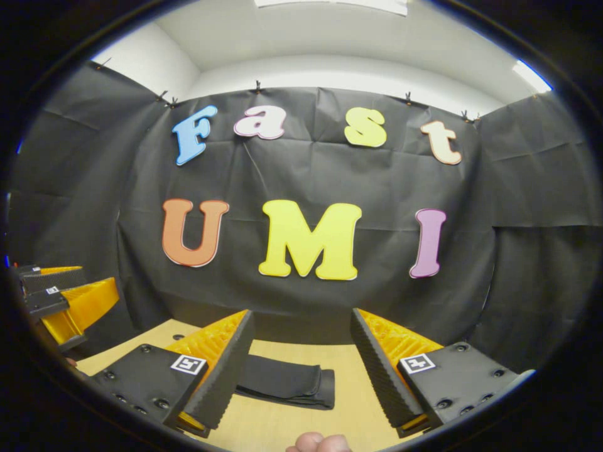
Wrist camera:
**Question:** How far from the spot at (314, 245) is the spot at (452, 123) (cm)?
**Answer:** 93.7 cm

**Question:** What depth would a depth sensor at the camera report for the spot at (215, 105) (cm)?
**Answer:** 70.8 cm

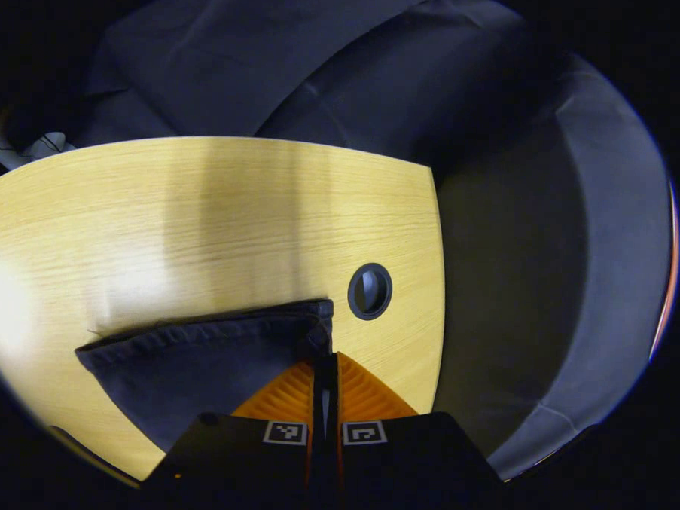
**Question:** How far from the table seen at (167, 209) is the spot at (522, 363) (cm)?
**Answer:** 36.6 cm

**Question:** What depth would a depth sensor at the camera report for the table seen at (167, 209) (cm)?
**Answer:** 11.4 cm

